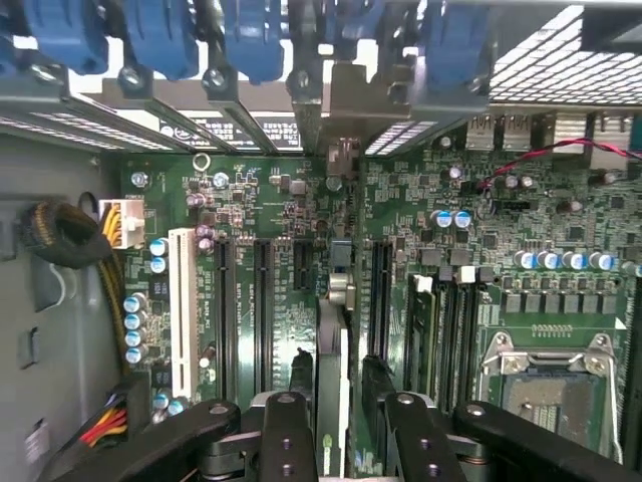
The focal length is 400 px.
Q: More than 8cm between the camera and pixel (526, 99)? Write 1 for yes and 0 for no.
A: 1
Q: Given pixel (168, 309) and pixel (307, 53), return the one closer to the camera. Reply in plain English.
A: Of pixel (168, 309) and pixel (307, 53), the shallower in depth is pixel (307, 53).
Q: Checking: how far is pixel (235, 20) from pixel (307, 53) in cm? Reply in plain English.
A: The 3D distance between pixel (235, 20) and pixel (307, 53) comes to 1.9cm.
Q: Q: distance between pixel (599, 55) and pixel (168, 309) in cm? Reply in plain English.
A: As the crow flies, pixel (599, 55) to pixel (168, 309) is 20.8cm.
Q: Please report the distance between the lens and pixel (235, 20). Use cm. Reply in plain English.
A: Relative to the camera, pixel (235, 20) sits at a depth of 7.8cm.
